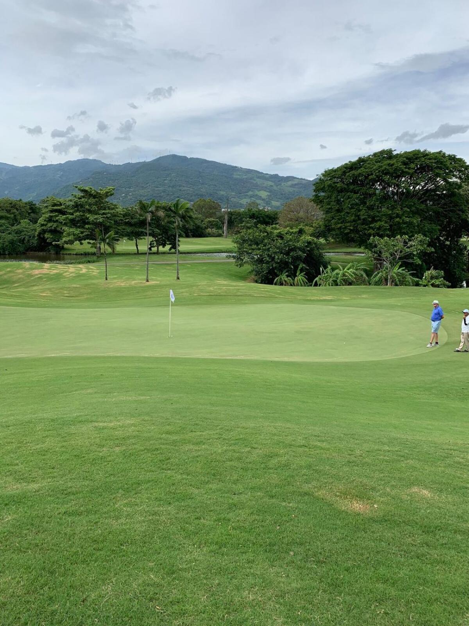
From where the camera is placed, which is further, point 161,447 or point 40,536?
point 161,447

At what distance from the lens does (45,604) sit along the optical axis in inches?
131

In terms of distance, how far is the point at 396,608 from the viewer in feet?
11.1

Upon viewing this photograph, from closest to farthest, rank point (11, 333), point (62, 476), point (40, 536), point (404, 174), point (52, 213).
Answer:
point (40, 536) → point (62, 476) → point (11, 333) → point (404, 174) → point (52, 213)

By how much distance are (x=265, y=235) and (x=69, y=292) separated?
2696cm

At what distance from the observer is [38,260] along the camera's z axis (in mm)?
77188

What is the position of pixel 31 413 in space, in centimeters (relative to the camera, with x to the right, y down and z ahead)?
(-368, 182, 761)

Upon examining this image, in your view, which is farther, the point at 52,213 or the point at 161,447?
the point at 52,213

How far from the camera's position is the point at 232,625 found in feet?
10.4

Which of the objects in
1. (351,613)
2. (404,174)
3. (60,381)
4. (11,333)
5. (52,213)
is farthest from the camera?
(52,213)

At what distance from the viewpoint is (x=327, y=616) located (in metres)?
3.28

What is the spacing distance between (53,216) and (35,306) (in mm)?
52603

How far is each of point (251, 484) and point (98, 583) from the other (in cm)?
211

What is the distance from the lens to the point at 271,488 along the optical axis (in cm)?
507

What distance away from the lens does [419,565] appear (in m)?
3.85

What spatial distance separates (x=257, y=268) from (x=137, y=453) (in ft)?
160

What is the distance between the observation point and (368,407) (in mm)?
9633

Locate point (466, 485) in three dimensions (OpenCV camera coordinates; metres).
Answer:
(3.07, 2.28, 5.57)

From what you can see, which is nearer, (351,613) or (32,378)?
(351,613)

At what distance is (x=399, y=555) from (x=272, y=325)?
54.1 feet

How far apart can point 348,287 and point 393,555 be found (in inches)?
1371

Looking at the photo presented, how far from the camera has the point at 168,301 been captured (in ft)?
103

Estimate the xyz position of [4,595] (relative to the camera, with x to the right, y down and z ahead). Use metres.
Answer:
(-1.85, 2.26, 3.38)
